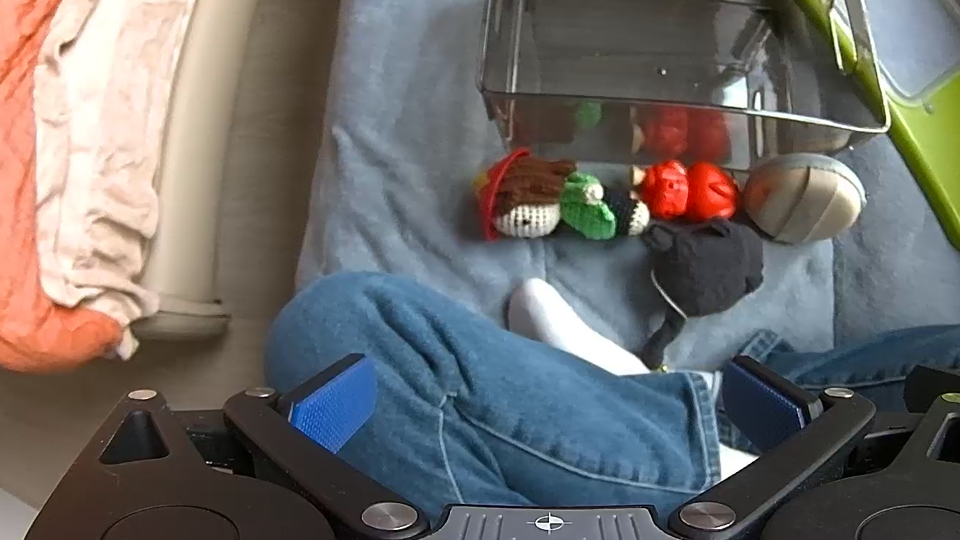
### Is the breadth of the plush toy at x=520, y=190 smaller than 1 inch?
no

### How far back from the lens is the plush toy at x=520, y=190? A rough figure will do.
Judging by eye, the plush toy at x=520, y=190 is 16 inches from the camera.

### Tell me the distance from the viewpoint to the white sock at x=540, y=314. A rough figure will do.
The white sock at x=540, y=314 is at a depth of 16 inches.

